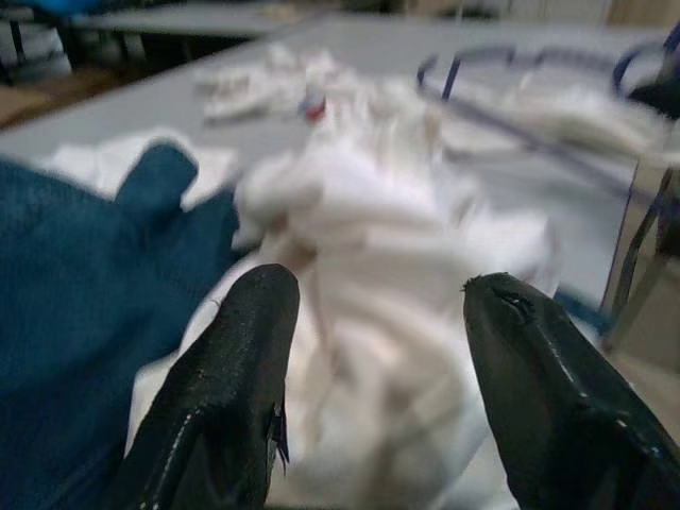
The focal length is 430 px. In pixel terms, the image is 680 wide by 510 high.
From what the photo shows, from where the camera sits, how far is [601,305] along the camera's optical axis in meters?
0.267

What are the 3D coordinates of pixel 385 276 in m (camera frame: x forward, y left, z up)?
(0.143, -0.014, -0.005)

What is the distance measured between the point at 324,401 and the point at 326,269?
49 mm

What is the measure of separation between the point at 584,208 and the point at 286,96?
37.8 cm

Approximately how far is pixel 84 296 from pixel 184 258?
8.5 cm

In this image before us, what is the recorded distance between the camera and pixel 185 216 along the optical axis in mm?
302

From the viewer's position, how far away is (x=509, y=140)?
42.9cm

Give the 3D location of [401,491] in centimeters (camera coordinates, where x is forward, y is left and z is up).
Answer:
(10.8, -1.4, -5.7)

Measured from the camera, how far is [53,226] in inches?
7.69

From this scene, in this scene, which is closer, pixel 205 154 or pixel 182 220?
pixel 182 220

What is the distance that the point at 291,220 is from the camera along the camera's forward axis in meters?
0.188

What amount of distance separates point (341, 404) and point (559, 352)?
64mm

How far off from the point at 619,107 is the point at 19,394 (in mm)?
542

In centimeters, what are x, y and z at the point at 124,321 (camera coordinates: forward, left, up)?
(19.1, 9.6, -2.7)

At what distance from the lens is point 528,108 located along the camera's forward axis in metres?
0.437

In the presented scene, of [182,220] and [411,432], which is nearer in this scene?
[411,432]

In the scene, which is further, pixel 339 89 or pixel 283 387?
pixel 339 89

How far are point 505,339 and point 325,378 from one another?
0.062 m

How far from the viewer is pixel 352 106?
0.495 m

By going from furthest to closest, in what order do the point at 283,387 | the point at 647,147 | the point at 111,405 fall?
the point at 647,147 > the point at 111,405 > the point at 283,387

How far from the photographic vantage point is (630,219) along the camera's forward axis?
33.7cm

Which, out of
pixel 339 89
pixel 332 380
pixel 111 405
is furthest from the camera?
pixel 339 89

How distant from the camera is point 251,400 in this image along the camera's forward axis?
0.201ft
